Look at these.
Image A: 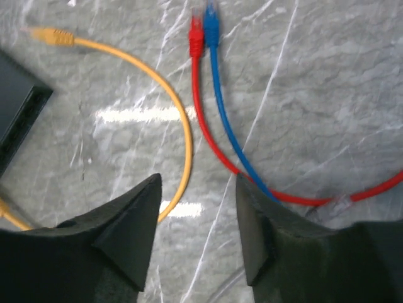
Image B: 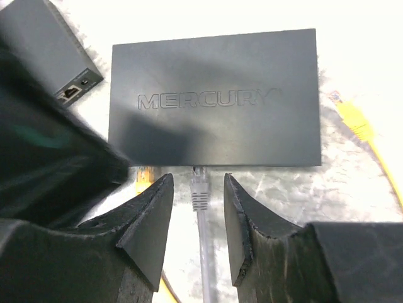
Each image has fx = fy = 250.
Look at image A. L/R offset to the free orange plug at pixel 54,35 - 13 cm left
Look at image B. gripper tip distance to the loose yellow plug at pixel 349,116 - 11 cm
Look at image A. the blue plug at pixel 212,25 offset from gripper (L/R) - 1 cm right
